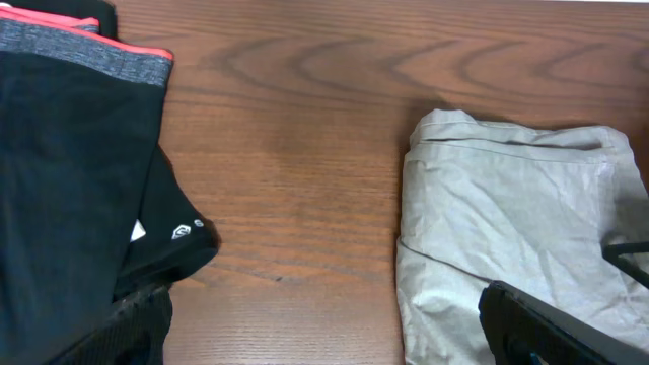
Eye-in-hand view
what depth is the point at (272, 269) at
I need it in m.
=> 0.342
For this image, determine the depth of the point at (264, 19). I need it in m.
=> 0.404
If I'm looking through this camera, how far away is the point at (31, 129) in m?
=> 0.323
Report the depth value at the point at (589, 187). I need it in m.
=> 0.356
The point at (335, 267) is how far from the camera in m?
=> 0.347
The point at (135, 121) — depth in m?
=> 0.349
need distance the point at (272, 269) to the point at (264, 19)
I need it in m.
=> 0.298
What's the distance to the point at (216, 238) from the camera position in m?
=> 0.344
